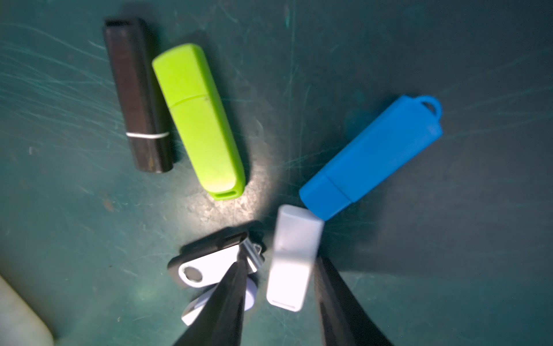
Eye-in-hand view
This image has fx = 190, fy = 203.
> Estimate the blue usb flash drive at <404, 130>'s real width, not how big it looks in the image. Tell me briefly.
Best guess: 1.7 centimetres.
> Can I get the width of the lime-green flash drive at <185, 78>? Tell me briefly.
Best guess: 2.0 centimetres.
